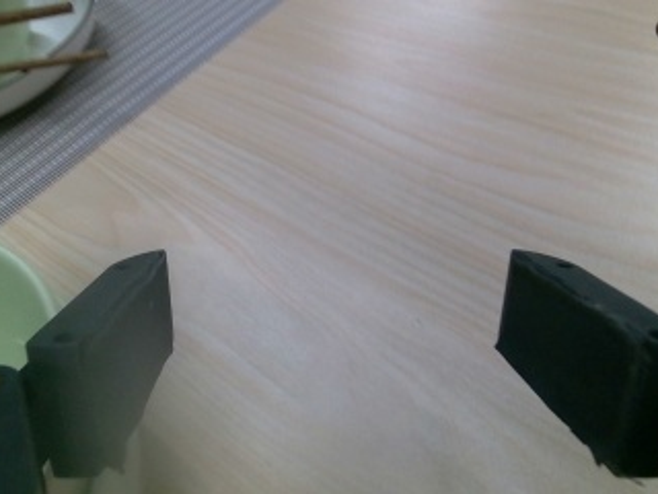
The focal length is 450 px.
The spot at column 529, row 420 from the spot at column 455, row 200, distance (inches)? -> Approx. 3.7in.
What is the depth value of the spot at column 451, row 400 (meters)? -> Approx. 0.156m.
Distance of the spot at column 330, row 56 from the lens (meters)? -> Approx. 0.275m.
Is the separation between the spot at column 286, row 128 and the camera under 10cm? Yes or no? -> No.
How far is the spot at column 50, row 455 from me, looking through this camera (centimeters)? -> Approx. 5.8cm.
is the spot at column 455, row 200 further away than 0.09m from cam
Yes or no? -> Yes.
